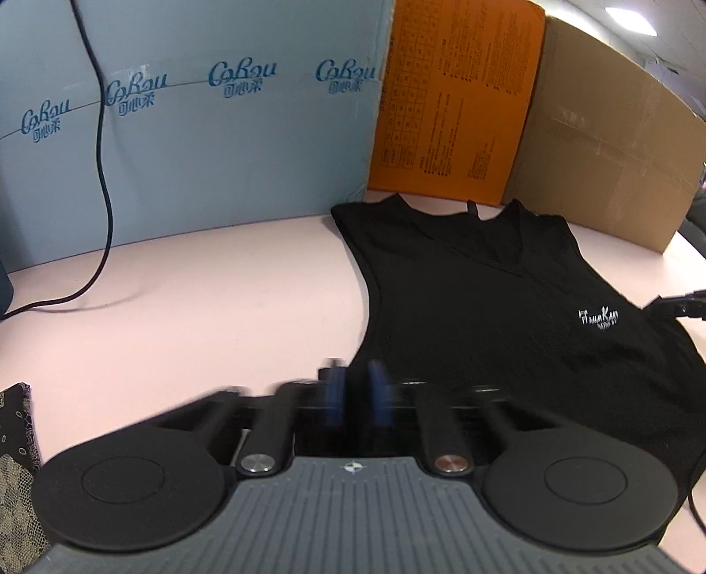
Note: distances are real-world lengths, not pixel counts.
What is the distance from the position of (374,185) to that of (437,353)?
0.817ft

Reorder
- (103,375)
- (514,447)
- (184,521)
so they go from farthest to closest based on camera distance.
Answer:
(103,375) → (514,447) → (184,521)

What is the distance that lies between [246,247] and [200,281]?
5.6cm

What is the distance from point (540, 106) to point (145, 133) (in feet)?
1.378

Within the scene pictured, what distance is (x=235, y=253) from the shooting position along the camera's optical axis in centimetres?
26.7

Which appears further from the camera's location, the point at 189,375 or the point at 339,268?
the point at 339,268

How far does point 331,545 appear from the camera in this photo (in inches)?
1.66

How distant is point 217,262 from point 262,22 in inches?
7.86

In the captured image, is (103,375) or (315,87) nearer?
(103,375)

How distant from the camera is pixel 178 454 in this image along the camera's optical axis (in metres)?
0.060

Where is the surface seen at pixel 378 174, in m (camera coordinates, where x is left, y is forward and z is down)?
(-0.031, 0.372, -0.146)

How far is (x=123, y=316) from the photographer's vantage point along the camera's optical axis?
7.77 inches

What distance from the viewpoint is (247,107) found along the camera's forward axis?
0.741 ft

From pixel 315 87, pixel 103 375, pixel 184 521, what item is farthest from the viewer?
pixel 315 87

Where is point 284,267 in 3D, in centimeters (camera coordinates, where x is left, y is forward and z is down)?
(5.4, 25.9, -2.4)

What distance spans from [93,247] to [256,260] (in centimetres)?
17.2

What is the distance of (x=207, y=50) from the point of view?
180mm

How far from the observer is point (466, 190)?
15.12 inches

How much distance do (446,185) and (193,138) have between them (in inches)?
11.44

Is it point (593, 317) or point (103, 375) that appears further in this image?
point (593, 317)

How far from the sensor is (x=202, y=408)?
0.271ft

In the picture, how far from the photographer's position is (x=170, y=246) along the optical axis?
0.872ft

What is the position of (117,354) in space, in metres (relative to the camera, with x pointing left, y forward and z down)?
(0.152, 0.173, 0.037)
